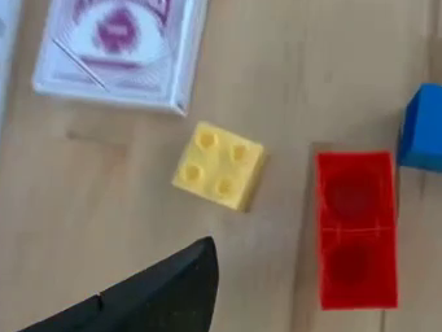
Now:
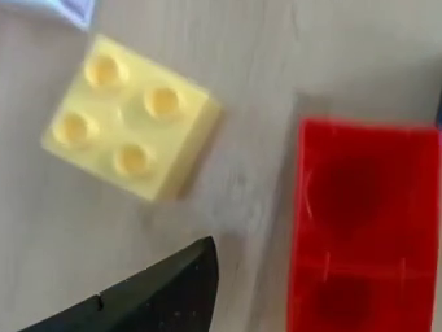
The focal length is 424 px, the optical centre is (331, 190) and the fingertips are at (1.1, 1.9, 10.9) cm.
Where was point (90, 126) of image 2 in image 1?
[200, 170]
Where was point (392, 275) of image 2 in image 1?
[373, 232]
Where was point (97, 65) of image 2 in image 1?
[201, 137]
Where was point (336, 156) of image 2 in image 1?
[337, 172]
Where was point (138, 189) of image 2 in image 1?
[227, 202]
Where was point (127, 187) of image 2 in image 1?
[221, 201]
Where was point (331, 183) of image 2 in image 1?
[336, 187]
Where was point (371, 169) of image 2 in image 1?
[356, 177]
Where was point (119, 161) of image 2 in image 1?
[217, 187]
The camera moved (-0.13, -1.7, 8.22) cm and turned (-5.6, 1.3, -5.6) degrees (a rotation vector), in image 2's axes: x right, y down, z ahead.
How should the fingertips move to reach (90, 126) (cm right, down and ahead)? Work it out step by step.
In image 1: (200, 170)
Lens distortion: small
Without the rotation = (200, 170) rotated by (5.6, -1.3, 5.6) degrees = (193, 114)
Shift in x = 193 − 90 = 103 px
Pixels from centre = 193 − 331 = -138 px
Depth = (focal length × move right − pixels from centre × move ahead) / shift = (424 × (-0.13) − (-138) × 8.22) / 103 = (-55.12 − (-1134.36)) / 103 = 1079.24 / 103 = 10.5 cm
Right of the camera = (x − centre x) × depth / focal length = (90 − 331) × 10.5 / 424 = -6.0 cm
Down from the camera = (y − centre y) × depth / focal length = (126 − 190) × 10.5 / 424 = -1.6 cm
Offset = (right, down, depth) − fingertips = (-6.0, -1.6, 10.5) − (1.1, 1.9, 10.9) = (-7.1, -3.5, -0.4) cm
Would the fingertips close on that exact spot? no
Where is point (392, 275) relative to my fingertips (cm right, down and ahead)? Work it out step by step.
In image 1: (373, 232)
Lens distortion: small
Without the rotation = (373, 232) rotated by (5.6, -1.3, 5.6) degrees = (361, 194)
Shift in y = 194 − 275 = -81 px
Pixels from centre = 194 − 190 = 4 px
Depth = (focal length × move down − pixels from centre × move ahead) / shift = (424 × (-1.7) − 4 × 8.22) / (-81) = (-720.8 − 32.88) / (-81) = -753.68 / (-81) = 9.3 cm
Right of the camera = (x − centre x) × depth / focal length = (392 − 331) × 9.3 / 424 = 1.3 cm
Down from the camera = (y − centre y) × depth / focal length = (275 − 190) × 9.3 / 424 = 1.9 cm
Offset = (right, down, depth) − fingertips = (1.3, 1.9, 9.3) − (1.1, 1.9, 10.9) = (0.2, 0.0, -1.6) cm
Would the fingertips close on that exact spot? yes
